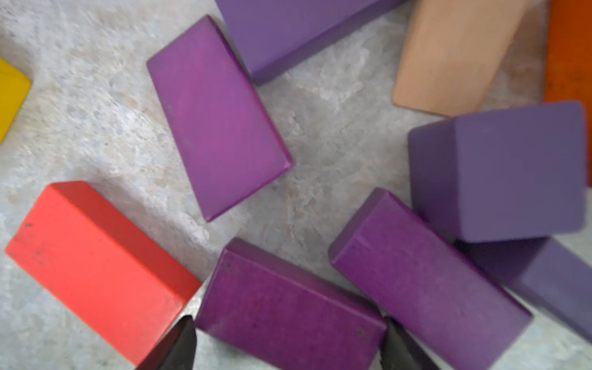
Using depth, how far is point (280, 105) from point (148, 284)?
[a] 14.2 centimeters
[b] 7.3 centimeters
[b] 7.3 centimeters
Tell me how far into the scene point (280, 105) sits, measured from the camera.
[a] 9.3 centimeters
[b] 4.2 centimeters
[a] 9.3 centimeters
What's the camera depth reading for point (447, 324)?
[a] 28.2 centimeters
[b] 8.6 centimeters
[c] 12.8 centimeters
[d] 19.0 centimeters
[b] 8.6 centimeters
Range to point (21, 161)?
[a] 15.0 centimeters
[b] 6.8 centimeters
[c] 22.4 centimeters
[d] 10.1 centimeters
[d] 10.1 centimeters
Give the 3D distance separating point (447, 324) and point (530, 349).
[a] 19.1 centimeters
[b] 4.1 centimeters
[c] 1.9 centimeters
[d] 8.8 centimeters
[b] 4.1 centimeters
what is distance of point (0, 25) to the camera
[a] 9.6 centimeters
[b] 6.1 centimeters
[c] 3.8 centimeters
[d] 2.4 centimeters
[a] 9.6 centimeters
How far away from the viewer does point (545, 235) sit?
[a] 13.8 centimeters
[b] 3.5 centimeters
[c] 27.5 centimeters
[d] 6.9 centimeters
[d] 6.9 centimeters
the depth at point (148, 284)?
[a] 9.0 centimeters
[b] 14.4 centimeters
[a] 9.0 centimeters
